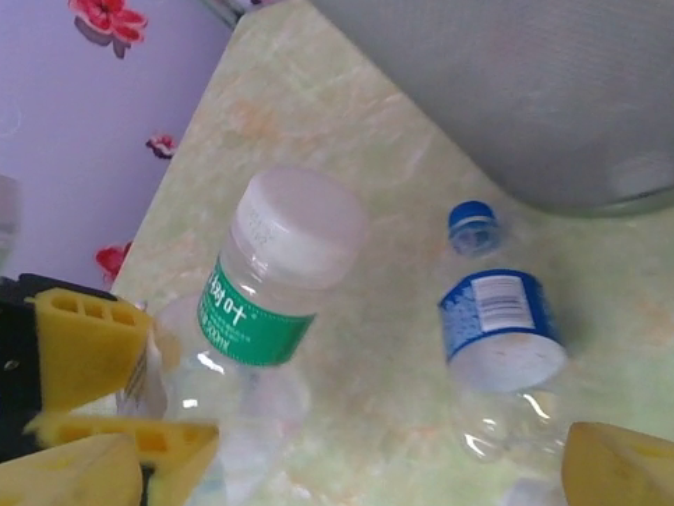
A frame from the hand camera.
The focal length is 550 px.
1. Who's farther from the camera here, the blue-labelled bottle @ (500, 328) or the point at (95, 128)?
The point at (95, 128)
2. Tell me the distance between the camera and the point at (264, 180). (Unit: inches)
Approximately 6.3 inches
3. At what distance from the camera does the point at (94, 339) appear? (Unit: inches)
Approximately 8.5 inches
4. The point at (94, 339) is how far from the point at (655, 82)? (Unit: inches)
Approximately 9.7 inches
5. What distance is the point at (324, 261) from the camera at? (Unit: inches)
Approximately 6.1 inches
